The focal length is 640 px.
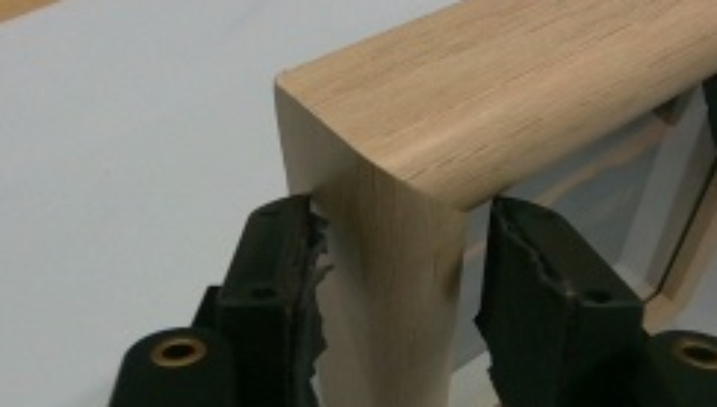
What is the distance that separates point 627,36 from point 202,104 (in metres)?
0.207

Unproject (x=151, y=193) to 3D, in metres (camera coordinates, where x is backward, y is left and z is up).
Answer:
(-0.244, 0.079, 0.004)

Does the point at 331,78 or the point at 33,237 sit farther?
the point at 33,237

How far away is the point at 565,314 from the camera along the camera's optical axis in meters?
0.073

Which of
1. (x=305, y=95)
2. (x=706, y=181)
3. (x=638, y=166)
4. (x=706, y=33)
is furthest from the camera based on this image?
(x=706, y=181)

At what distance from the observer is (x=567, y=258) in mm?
81

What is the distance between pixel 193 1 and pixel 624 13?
271mm

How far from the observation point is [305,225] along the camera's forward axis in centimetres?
9.4

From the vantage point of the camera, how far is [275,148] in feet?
0.860

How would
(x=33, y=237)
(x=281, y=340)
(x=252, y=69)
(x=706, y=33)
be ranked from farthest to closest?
(x=252, y=69)
(x=33, y=237)
(x=706, y=33)
(x=281, y=340)

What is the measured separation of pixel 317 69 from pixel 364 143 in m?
0.018

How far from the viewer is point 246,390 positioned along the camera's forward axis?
0.075 metres

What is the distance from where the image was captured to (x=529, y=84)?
0.308ft

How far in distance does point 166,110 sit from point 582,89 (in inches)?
8.55

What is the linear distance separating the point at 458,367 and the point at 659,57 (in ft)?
0.242

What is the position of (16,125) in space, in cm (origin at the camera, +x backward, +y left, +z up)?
(-27.0, 14.6, 3.3)

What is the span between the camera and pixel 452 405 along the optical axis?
15.0 centimetres

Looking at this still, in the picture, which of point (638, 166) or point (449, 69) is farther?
point (638, 166)

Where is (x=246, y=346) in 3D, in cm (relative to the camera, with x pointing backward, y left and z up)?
(-7.3, 1.3, -1.7)

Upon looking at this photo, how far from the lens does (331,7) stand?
0.333 meters

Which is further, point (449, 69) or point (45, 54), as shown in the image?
point (45, 54)

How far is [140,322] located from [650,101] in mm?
163

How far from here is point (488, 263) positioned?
0.316 feet
